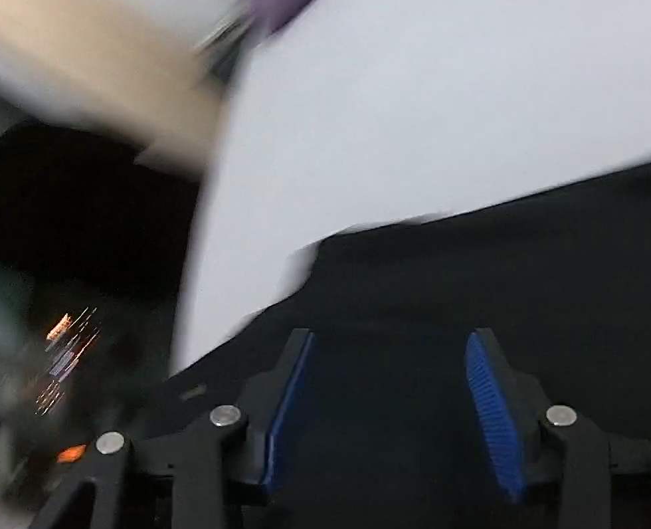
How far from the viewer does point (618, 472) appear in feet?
0.196

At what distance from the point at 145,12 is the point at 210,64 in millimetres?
548

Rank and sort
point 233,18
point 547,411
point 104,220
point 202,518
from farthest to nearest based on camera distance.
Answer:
point 233,18 > point 104,220 > point 547,411 > point 202,518

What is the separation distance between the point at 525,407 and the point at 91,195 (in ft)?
4.274

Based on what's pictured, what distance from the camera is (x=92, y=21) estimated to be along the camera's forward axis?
4.984 feet

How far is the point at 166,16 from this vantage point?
180.9 centimetres

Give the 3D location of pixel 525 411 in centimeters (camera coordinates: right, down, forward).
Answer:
(4.4, 3.5, 8.2)

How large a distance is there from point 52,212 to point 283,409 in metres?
1.282

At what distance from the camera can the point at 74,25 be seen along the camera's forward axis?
1439 millimetres

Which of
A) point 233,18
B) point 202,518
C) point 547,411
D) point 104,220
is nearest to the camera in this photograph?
point 202,518

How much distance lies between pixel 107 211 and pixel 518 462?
1.292 meters

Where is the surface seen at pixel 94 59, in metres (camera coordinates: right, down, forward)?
(-1.103, -0.888, 1.495)

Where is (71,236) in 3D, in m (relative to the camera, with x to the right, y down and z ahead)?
(-0.792, -0.066, 1.091)

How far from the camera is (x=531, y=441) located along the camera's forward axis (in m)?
0.072

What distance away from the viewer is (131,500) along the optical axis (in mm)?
64

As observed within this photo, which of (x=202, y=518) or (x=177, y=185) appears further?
(x=177, y=185)

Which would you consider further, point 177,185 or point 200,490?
point 177,185

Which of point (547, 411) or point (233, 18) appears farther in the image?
point (233, 18)

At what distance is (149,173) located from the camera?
4.002ft

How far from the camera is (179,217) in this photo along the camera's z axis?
1255mm

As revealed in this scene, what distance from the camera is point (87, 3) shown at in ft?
4.973

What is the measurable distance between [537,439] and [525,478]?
0.012 metres
